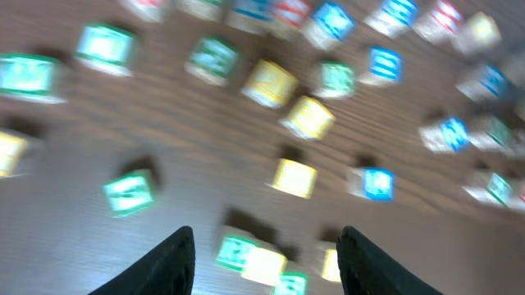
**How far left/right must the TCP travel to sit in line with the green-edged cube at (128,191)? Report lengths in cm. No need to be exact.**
Left 11 cm.

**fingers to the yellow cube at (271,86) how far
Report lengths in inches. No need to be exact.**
Around 7 in.

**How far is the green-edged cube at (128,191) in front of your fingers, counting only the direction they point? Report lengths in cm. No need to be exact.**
Around 11 cm.

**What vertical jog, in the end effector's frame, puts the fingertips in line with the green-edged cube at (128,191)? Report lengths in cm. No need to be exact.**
Down 5 cm.

